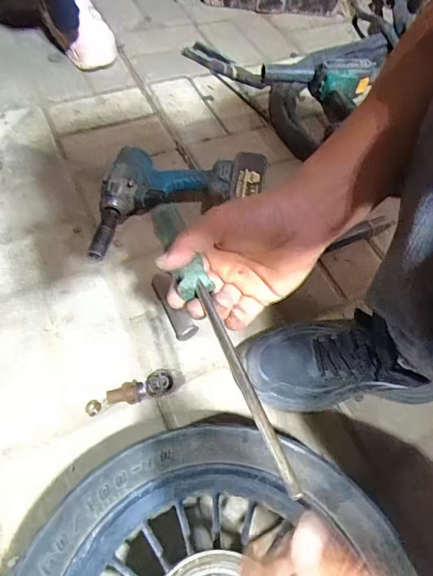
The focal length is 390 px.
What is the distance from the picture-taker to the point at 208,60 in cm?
80.2

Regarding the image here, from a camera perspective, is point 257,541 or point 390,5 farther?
point 390,5

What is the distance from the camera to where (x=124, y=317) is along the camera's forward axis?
52.6 centimetres

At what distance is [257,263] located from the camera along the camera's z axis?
0.996ft

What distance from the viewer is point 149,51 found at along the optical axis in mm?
834

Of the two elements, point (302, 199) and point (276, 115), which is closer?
point (302, 199)

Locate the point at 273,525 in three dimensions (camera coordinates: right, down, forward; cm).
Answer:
(6.1, 25.7, 41.6)

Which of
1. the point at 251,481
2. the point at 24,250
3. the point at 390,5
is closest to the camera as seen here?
the point at 251,481

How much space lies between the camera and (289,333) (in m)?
0.482

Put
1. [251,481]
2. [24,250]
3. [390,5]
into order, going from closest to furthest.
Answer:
1. [251,481]
2. [24,250]
3. [390,5]

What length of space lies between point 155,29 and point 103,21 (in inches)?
5.13

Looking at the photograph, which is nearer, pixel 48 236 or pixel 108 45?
pixel 48 236

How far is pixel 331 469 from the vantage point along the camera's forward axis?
37.6 cm

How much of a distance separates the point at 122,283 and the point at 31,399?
0.186 m

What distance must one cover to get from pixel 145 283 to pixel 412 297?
354mm

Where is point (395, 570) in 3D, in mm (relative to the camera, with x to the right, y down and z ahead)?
(147, 233, 317)

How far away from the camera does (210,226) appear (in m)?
0.276

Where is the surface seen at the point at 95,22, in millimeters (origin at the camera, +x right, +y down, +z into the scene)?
(-244, -537, 779)

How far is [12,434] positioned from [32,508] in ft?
0.275

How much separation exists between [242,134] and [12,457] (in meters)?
0.640

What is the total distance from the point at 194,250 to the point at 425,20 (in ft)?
0.808

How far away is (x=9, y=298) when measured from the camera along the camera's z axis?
1.721 feet

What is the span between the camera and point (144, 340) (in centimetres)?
51.1
